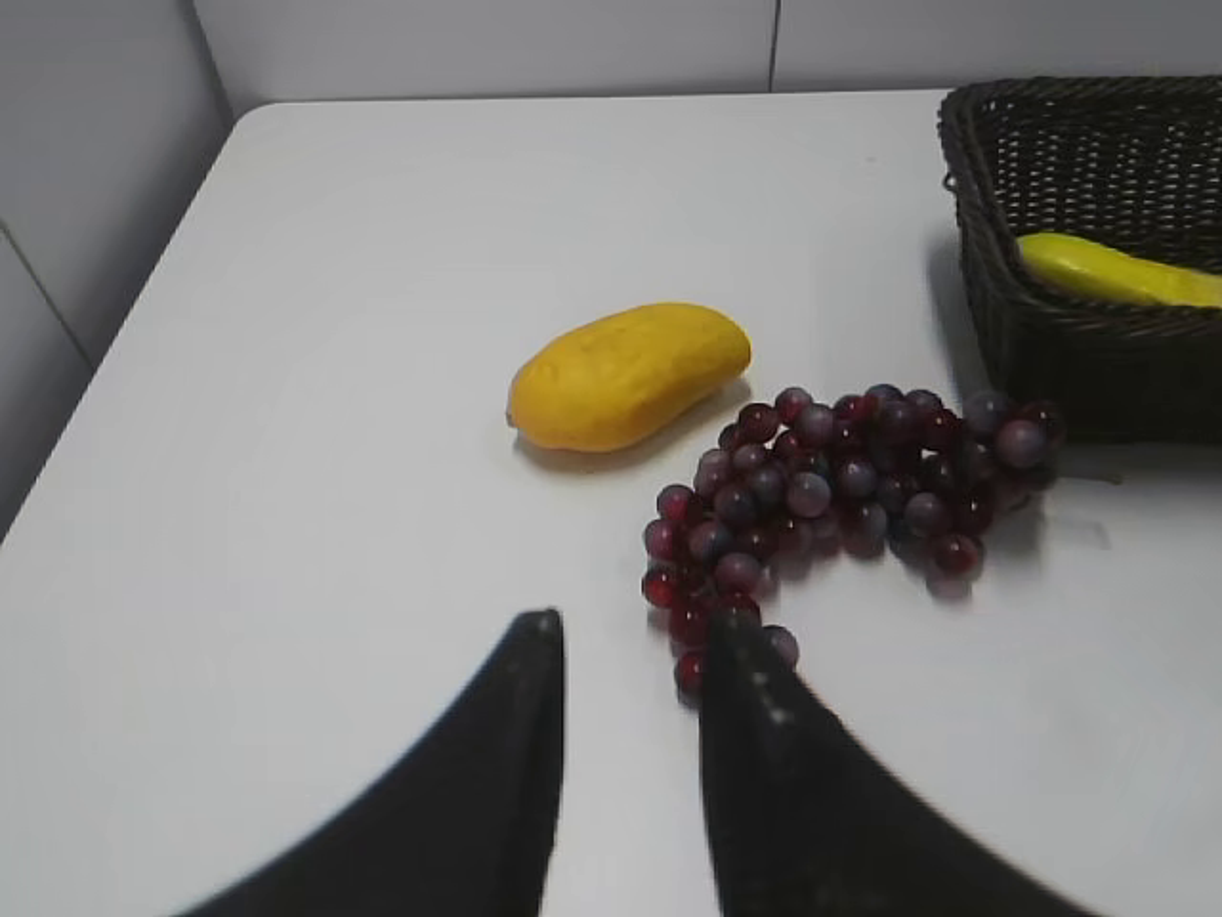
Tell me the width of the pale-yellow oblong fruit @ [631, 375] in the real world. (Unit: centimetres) Roughly 6.0cm
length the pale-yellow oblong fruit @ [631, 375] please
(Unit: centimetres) Roughly 11.3cm
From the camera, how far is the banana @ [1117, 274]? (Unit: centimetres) Roughly 46.3cm
